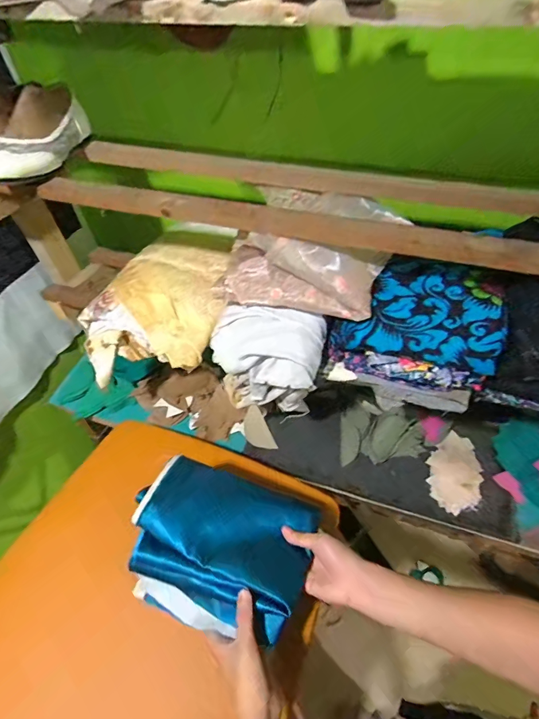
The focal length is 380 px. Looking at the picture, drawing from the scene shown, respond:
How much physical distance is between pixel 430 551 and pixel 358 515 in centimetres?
24.2

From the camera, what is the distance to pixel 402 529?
124.2 centimetres

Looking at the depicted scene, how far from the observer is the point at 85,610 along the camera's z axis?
0.617 meters

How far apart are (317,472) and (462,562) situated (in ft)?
2.485

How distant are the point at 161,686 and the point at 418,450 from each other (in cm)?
62.0

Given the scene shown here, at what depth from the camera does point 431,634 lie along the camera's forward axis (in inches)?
14.95

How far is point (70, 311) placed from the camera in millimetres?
860

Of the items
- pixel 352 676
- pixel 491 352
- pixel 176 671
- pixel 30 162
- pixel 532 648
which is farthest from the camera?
pixel 352 676

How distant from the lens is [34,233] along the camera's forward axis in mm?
778

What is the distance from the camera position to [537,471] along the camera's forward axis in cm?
76.4

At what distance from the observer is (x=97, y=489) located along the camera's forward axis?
27.82 inches

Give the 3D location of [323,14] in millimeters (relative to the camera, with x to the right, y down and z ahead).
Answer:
(49, -318, 350)

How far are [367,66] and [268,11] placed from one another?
44.1 cm

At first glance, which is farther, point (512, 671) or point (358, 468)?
point (358, 468)

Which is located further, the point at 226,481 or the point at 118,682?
the point at 118,682

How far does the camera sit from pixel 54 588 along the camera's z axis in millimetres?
603

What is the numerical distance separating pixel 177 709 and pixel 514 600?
0.562m

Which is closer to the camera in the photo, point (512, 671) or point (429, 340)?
point (512, 671)

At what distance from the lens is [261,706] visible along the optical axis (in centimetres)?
37.3

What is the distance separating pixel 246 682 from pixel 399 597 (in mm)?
179

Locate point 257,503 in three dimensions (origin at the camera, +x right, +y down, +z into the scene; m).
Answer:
(-0.016, 0.192, 0.508)

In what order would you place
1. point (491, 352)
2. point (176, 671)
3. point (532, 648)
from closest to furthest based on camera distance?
point (532, 648) < point (491, 352) < point (176, 671)

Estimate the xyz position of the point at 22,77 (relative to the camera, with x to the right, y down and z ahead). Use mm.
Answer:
(-494, -563, 759)
